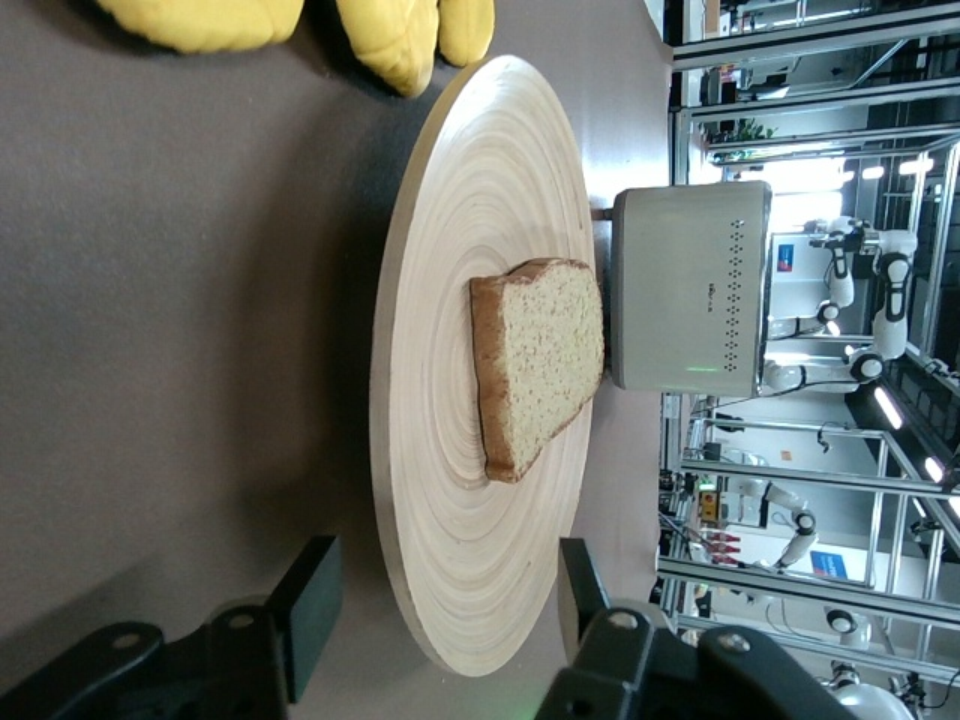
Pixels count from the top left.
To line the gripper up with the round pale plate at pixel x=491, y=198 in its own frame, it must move 137 mm up.
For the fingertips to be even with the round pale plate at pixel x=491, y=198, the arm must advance 154 mm.
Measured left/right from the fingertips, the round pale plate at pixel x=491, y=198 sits 13 mm to the right.
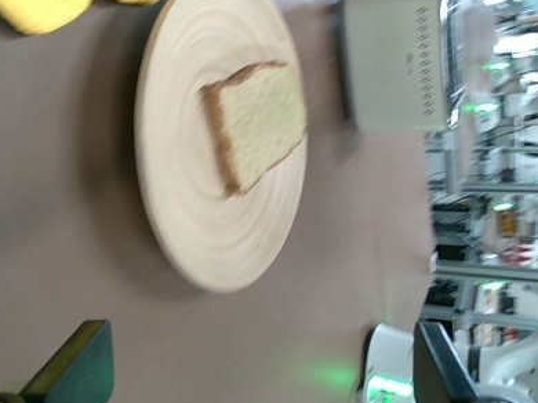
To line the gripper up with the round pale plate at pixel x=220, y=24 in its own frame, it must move 155 mm up.
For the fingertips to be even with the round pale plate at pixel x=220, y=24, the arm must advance 365 mm.
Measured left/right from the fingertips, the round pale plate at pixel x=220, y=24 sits 64 mm to the left.
